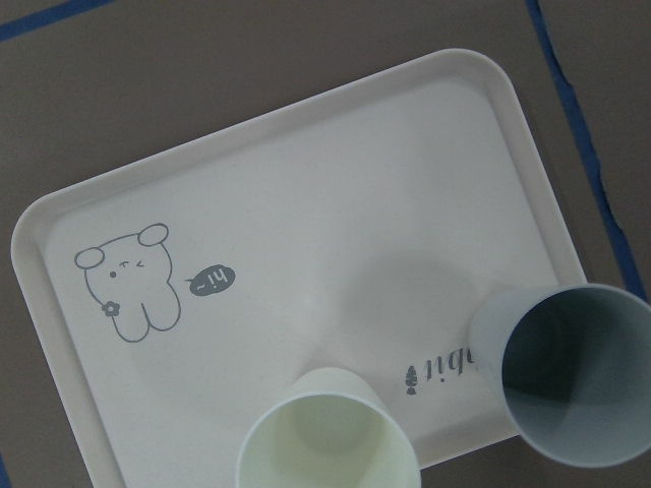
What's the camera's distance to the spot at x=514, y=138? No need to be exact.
Depth: 28 cm.
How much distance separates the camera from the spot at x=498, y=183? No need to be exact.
It's about 28 cm away.
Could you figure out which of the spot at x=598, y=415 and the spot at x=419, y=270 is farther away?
The spot at x=419, y=270 is further.
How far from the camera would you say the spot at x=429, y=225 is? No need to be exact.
It's roughly 28 cm from the lens.
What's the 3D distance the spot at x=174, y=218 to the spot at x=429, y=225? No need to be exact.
Approximately 15 cm.
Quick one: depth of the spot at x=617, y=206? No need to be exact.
Roughly 28 cm from the viewpoint.
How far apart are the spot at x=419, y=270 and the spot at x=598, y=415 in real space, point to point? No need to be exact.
I get 11 cm.
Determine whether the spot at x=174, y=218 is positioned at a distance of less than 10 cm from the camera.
no
